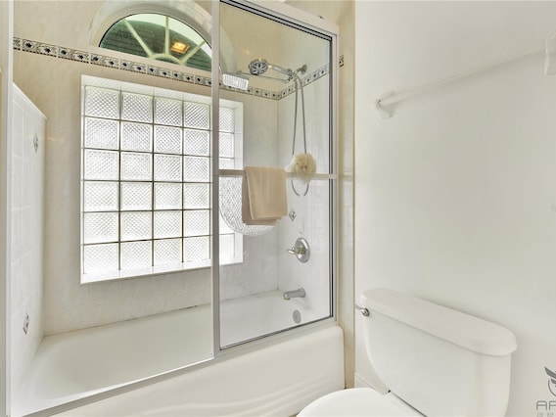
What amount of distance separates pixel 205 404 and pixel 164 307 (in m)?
0.92

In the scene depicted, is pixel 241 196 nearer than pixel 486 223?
No

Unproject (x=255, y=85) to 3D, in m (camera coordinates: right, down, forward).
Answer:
(-0.11, -0.60, 1.35)

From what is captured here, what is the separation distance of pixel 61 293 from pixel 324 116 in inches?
73.0

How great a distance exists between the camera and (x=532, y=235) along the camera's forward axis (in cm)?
85

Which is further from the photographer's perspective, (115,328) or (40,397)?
(115,328)

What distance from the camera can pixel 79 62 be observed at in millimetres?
1644

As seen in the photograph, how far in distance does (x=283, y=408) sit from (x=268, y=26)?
73.8 inches

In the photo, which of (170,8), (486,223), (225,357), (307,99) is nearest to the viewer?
(486,223)

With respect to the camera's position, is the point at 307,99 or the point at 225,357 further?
the point at 307,99

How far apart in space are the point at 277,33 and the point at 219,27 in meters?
0.32

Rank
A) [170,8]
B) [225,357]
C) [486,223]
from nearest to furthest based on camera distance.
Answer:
[486,223]
[225,357]
[170,8]

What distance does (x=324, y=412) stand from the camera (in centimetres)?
95

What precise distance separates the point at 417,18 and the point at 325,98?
0.55 meters

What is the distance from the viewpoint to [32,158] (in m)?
1.37

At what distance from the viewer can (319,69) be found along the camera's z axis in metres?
1.56

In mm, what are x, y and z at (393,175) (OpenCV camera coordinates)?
(533, -151, 1292)

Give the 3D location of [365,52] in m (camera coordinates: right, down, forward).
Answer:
(0.45, -0.80, 1.43)

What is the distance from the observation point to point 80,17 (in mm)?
1648

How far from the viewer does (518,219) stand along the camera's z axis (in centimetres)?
88

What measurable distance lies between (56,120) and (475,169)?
2.10 m

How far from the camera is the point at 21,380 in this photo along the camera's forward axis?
1199 mm

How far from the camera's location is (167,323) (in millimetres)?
1848
